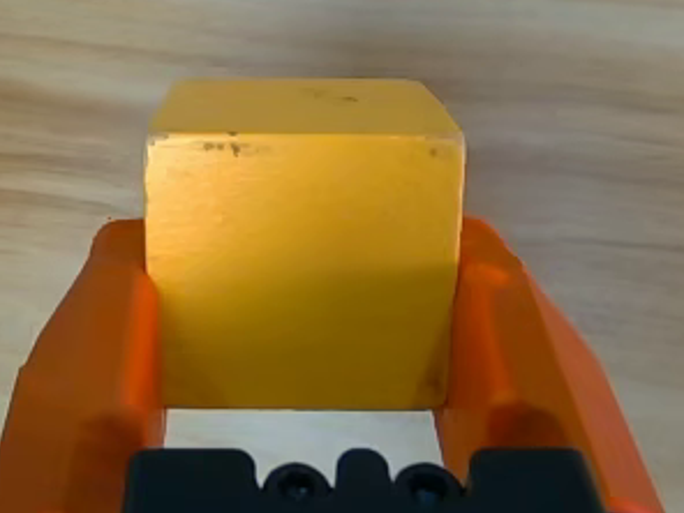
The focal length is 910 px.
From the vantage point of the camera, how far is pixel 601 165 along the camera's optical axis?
0.251 meters

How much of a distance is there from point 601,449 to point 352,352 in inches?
1.64

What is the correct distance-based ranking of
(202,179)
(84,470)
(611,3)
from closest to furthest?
(84,470) → (202,179) → (611,3)

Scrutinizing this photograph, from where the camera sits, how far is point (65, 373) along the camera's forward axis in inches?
4.19

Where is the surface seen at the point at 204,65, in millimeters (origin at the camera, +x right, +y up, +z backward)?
(-39, 54, -252)

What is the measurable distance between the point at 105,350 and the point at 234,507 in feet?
0.128

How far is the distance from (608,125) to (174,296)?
160 mm

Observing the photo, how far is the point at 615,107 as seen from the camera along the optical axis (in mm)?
248

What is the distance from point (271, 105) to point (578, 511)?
0.254 ft

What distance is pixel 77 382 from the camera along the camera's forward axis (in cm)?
10.5

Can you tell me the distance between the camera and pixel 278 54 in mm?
250

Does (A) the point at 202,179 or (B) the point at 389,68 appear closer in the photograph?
(A) the point at 202,179

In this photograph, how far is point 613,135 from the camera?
249 mm

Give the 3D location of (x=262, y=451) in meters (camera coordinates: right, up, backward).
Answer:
(-0.024, -0.056, -0.266)

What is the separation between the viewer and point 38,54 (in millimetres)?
254

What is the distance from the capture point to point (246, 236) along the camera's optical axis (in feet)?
0.409

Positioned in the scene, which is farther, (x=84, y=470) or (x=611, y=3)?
(x=611, y=3)

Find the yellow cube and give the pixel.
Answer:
[306, 234]
